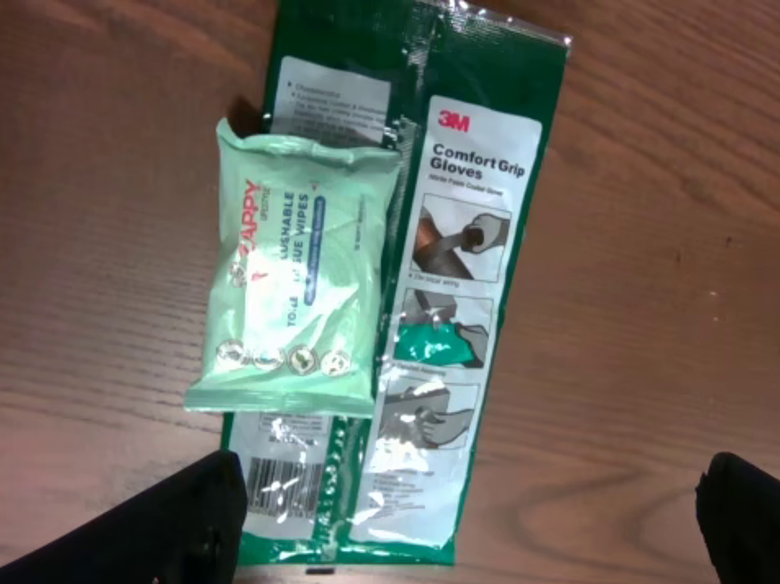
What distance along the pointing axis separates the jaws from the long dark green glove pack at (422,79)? About 199 millimetres.
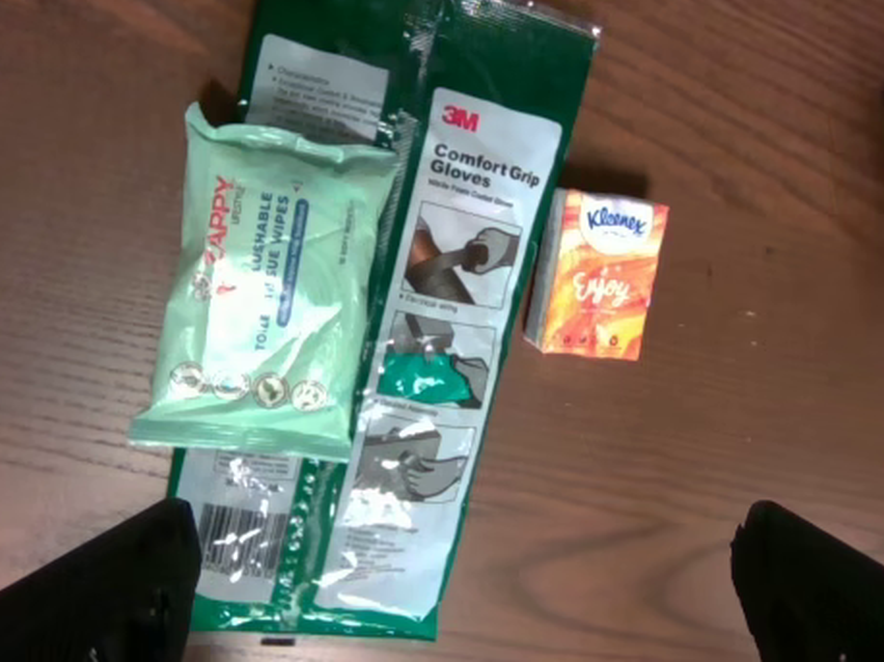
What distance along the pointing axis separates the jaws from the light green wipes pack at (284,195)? About 151 millimetres.
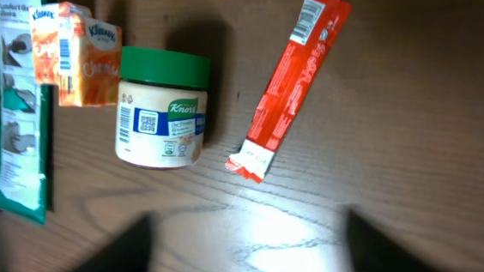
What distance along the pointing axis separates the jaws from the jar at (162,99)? About 107 millimetres.
